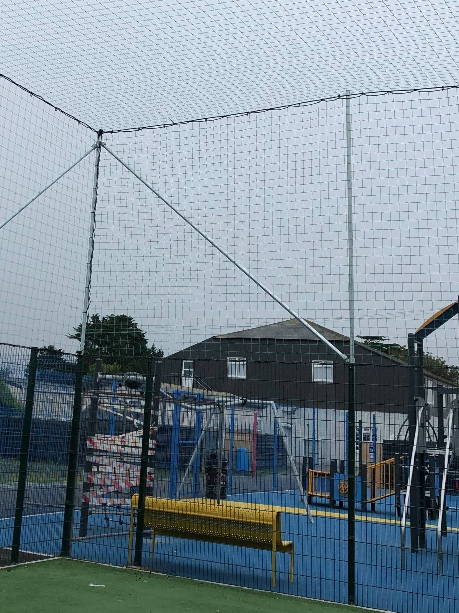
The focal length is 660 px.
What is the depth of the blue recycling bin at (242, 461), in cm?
789.8
